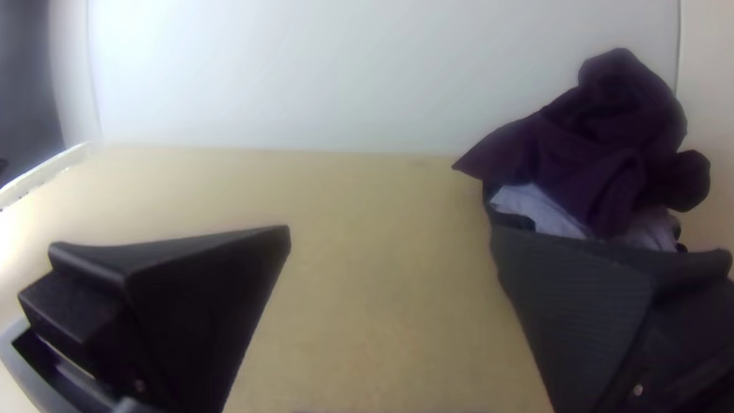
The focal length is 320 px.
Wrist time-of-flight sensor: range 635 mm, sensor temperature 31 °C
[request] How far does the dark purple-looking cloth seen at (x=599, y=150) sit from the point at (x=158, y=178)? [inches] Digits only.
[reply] 26.3
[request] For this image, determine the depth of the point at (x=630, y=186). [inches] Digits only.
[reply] 6.8
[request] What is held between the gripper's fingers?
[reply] Nothing; the fingers are open
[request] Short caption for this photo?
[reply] Open gripper near crumpled fabric
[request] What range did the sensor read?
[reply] 635 mm
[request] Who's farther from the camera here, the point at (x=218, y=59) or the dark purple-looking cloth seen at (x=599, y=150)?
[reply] point at (x=218, y=59)
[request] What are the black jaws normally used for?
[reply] Gripping and picking up objects
